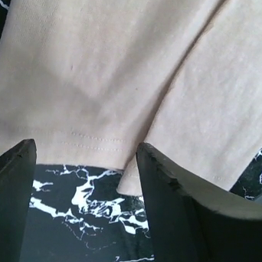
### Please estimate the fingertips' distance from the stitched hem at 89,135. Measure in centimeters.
3.8 centimeters

